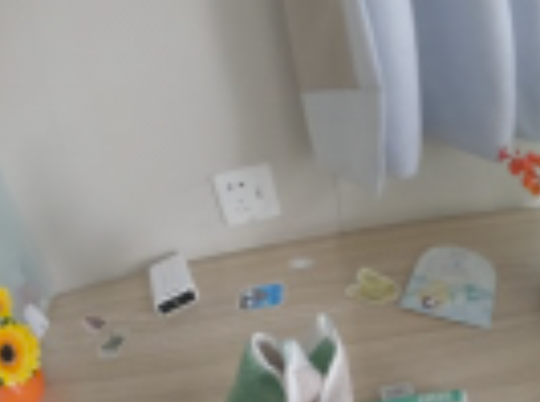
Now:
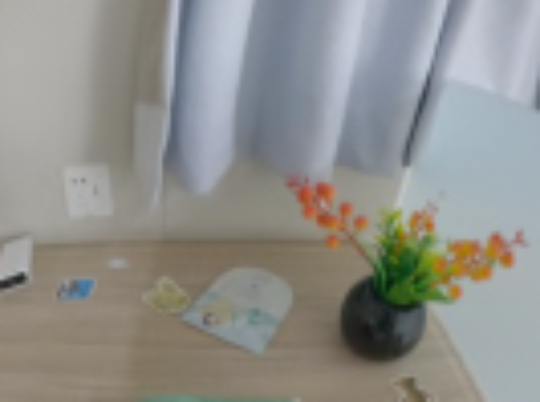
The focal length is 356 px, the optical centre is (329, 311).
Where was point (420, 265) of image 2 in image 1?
out of view
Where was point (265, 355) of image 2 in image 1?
[494, 327]
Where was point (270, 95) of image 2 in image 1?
[436, 73]
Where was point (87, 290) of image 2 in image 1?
[277, 295]
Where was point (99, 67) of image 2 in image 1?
[231, 64]
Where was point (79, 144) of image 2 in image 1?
[227, 147]
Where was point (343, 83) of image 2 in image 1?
[509, 57]
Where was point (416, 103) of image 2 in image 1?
out of view
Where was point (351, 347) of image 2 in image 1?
out of view
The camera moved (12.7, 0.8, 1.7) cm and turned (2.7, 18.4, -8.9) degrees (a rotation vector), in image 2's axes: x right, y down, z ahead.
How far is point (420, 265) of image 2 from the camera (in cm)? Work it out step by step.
Same point in image 1: out of view, so can't triangulate
Estimated depth ≈ 35.4 cm
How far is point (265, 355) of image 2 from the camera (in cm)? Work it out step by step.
Same point in image 1: (494, 327)
Lens distortion: too large to triangulate
Estimated depth ≈ 40.4 cm
